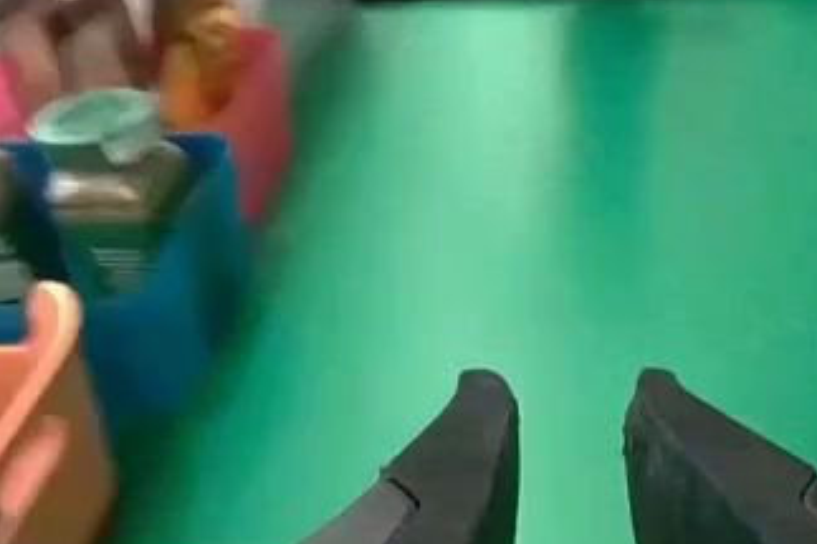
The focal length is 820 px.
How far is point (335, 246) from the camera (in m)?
0.421
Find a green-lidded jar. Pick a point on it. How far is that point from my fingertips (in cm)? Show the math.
Where the fingertips would meet: at (566, 415), depth ≈ 11.0 cm
Green-lidded jar: at (120, 173), depth ≈ 31.5 cm
Ahead = object depth - fingertip depth = 31.5 - 11.0 = 20.5 cm
Right of the fingertips ≈ -15.3 cm
Down from the fingertips ≈ -5.7 cm
Total distance = sqrt(ahead^2 + right^2 + down^2) = sqrt(20.5^2 + (-15.3)^2 + (-5.7)^2) = 26.2 cm
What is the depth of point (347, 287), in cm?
39.4
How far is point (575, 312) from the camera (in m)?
0.368
